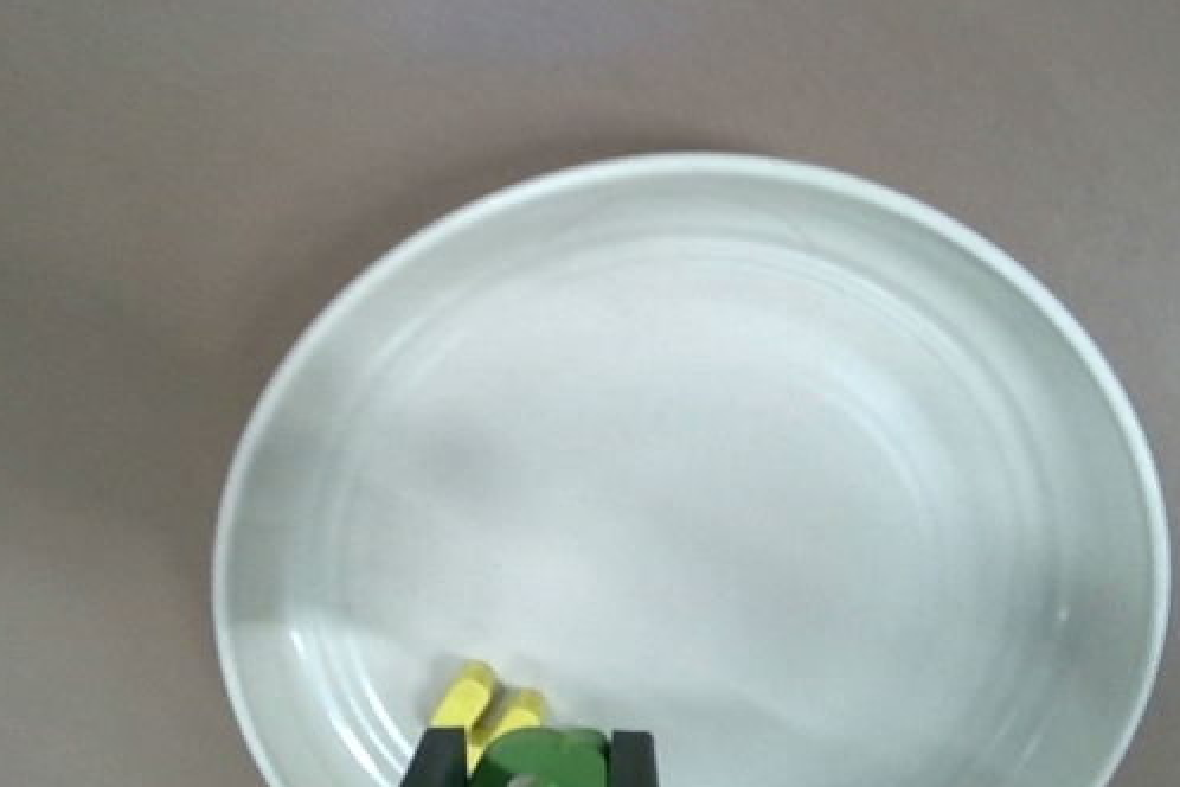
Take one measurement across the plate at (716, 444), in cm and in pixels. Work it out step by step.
Physical span ≈ 18.8 cm
Opposite edges: (236, 448), (1167, 586)
Apparent span = √((1167 − 236)² + (586 − 448)²) = 941 px
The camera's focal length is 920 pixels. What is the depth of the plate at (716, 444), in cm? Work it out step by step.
Depth = focal length × physical span / apparent span = 920 × 18.8 / 941 = 18.4 cm
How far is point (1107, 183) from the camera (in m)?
0.186
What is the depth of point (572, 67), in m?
0.181
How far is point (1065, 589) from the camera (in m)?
0.200
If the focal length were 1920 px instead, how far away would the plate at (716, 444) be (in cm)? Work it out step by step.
Depth = focal length × physical span / apparent span = 1920 × 18.8 / 941 = 38.4 cm
